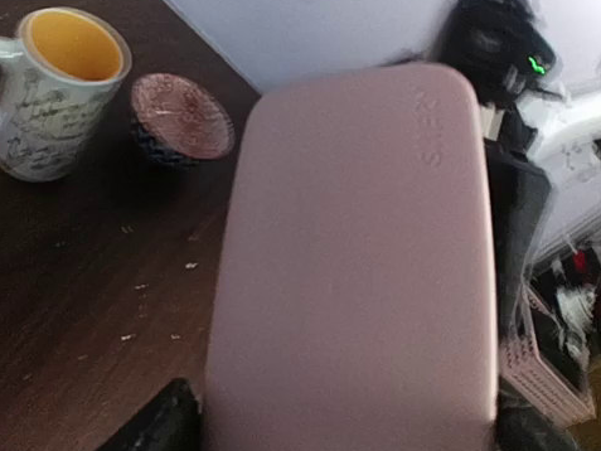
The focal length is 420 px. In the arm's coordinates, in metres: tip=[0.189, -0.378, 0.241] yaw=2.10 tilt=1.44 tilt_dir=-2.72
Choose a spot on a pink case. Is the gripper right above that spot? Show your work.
Pink case: pixel (352, 352)
Spot straight below the gripper: (335, 405)
Offset right in the image ~ -0.014 m (as if seen from straight overhead; perspective puts the point's pixel right of the landing spot)
Offset up in the image ~ 0.000 m
Image right, in the arm's axes = (cos(yaw), sin(yaw)) = (cos(2.10), sin(2.10)) = (-0.505, 0.863)
Image up, in the arm's axes = (-sin(yaw), cos(yaw)) = (-0.863, -0.505)
Move = offset right * image right + offset up * image up = -0.014 * (-0.505, 0.863) + 0.000 * (-0.863, -0.505) = (0.007, -0.012) m
Goal = tip + move = (0.189, -0.378) + (0.007, -0.012) = (0.196, -0.390) m
Length of the move = sqrt(0.007**2 + (-0.012)**2) = 0.014 m
Lined up (within 0.02 m)? 0.014 < 0.02, so yes
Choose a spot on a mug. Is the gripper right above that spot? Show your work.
Mug: pixel (40, 127)
Spot straight below the gripper: (335, 405)
Offset right in the image ~ -0.153 m
Offset up in the image ~ 0.182 m
Image right, in the arm's axes = (cos(yaw), sin(yaw)) = (cos(2.10), sin(2.10)) = (-0.505, 0.863)
Image up, in the arm's axes = (-sin(yaw), cos(yaw)) = (-0.863, -0.505)
Move = offset right * image right + offset up * image up = -0.153 * (-0.505, 0.863) + 0.182 * (-0.863, -0.505) = (-0.080, -0.224) m
Goal = tip + move = (0.189, -0.378) + (-0.080, -0.224) = (0.109, -0.602) m
Length of the move = sqrt((-0.080)**2 + (-0.224)**2) = 0.238 m
Lined up (within 0.02 m)? 0.238 >= 0.02, so no
